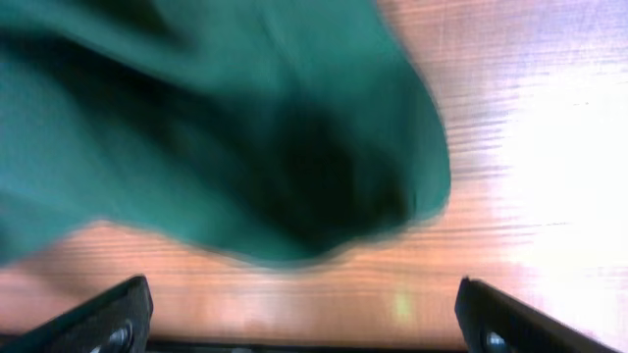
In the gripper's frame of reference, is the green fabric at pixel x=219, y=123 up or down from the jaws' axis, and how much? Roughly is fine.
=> up: 1 inch
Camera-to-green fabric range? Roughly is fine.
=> 7 inches
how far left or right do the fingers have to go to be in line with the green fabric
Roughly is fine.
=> left: 2 inches
